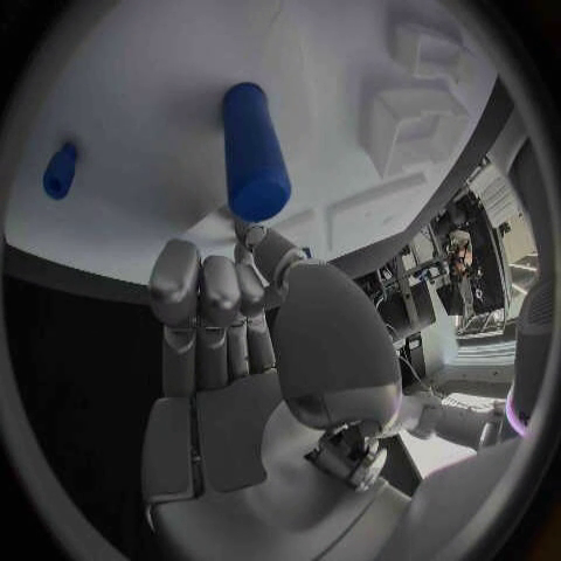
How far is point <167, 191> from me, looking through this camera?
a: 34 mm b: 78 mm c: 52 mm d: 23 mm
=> b
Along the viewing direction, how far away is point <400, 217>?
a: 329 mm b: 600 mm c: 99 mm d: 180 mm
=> d
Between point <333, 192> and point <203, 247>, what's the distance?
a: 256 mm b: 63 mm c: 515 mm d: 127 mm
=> d
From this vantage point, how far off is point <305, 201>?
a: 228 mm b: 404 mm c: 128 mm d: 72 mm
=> c
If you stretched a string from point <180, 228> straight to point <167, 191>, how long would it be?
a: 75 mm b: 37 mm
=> b
